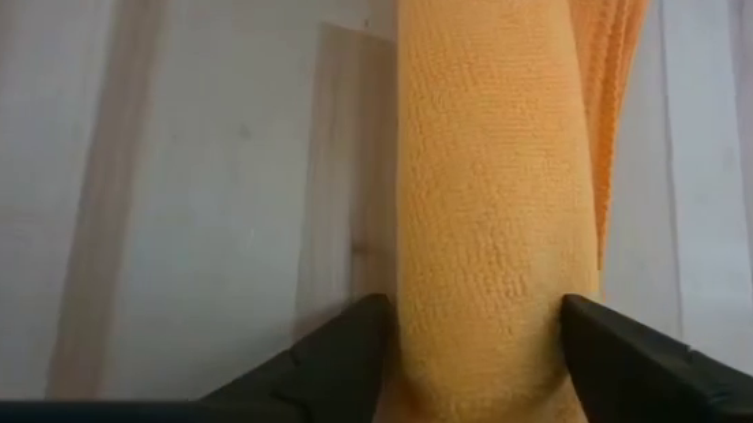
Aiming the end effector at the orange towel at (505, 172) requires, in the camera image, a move up.
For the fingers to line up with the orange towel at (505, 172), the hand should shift 0.6 centimetres to the right.
